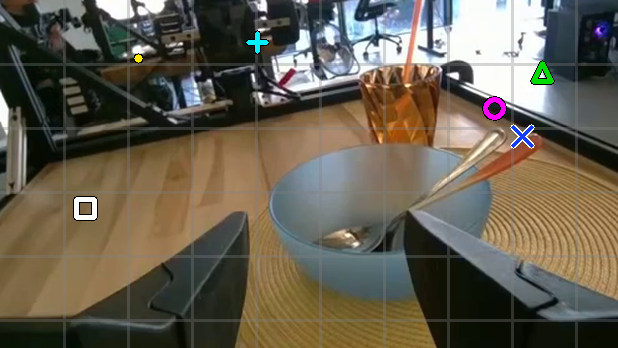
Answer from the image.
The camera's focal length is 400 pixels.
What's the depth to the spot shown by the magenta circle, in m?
0.608
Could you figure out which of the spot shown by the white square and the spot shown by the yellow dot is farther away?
spot shown by the yellow dot
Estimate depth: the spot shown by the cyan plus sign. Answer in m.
0.539
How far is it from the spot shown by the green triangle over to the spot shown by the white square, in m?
3.753
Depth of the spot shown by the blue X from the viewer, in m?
0.523
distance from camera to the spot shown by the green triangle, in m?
3.388
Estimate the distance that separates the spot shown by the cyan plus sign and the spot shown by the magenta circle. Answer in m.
0.362
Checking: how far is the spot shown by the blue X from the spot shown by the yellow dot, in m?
1.605
